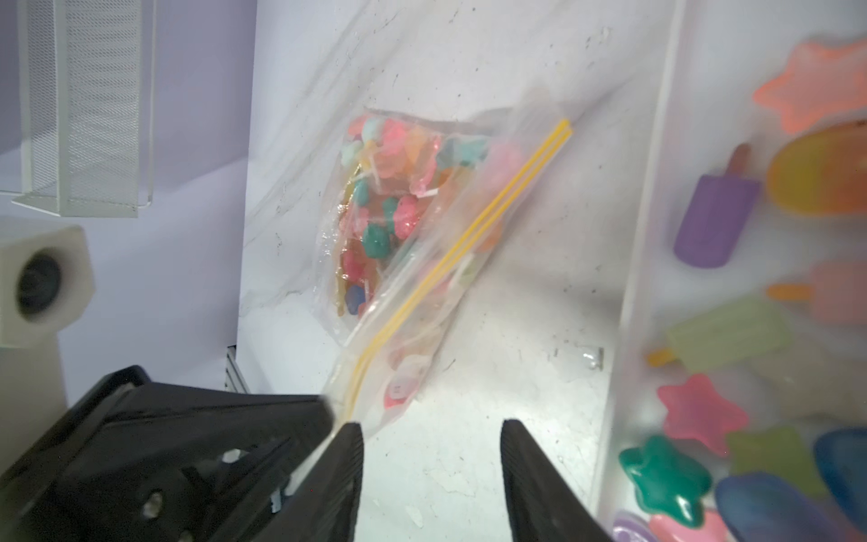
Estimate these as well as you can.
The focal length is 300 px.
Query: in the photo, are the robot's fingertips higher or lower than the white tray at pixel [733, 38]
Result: The robot's fingertips are lower in the photo.
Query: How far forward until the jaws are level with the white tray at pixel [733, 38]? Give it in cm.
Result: 5.0 centimetres in the pointing direction.
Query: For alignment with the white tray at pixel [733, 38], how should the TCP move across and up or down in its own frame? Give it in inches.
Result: Move 3.7 inches to the right and 4.1 inches up.
